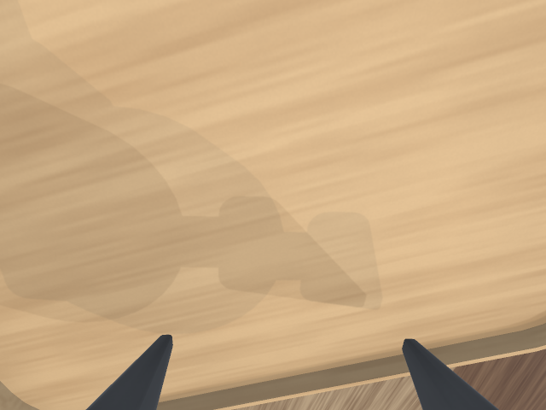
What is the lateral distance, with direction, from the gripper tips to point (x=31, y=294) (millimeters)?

Probably 96 millimeters to the left.

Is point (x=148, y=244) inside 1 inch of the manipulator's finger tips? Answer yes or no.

No

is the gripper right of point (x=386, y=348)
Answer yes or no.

No

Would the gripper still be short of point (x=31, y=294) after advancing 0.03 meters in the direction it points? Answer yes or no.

No

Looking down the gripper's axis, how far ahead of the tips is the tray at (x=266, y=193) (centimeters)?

Still 1.3 centimeters.

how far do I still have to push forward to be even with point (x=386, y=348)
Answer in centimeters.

Roughly 1.7 centimeters ahead of the tips.

